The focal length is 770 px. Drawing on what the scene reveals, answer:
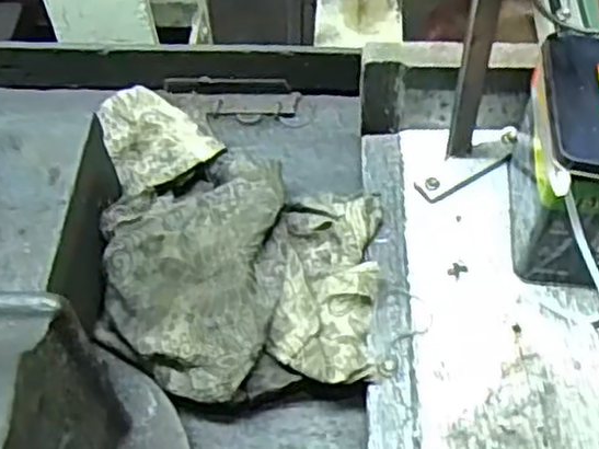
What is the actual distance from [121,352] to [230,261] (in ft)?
0.321

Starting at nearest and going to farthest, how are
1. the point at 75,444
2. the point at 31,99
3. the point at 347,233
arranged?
the point at 75,444 < the point at 347,233 < the point at 31,99

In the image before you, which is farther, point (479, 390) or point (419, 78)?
point (419, 78)

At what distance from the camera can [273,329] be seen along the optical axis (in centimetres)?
53.8

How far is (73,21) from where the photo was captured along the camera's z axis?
0.829 metres

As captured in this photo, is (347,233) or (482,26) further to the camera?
(347,233)

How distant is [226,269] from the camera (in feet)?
1.761

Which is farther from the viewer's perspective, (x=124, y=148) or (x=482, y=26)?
(x=124, y=148)

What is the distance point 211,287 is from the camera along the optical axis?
53.3cm

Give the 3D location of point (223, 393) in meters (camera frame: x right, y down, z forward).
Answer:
(-0.051, 0.115, 0.523)

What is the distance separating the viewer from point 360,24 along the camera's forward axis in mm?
887

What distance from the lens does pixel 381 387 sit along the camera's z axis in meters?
0.531

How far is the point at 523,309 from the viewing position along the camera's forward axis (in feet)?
1.819

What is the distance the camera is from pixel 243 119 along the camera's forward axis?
2.347 ft

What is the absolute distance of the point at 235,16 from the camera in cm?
251.0

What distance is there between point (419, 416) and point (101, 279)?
24.0 cm

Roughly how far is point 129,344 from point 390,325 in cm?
18.5

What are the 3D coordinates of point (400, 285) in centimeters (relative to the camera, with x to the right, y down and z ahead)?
(7.6, 4.6, 57.9)

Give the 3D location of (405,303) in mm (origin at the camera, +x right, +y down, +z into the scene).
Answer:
(79, 59, 568)

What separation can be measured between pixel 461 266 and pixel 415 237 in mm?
44

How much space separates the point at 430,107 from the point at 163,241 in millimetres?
253

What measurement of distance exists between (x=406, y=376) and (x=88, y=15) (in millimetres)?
527

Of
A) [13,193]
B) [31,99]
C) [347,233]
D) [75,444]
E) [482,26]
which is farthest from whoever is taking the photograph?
[31,99]
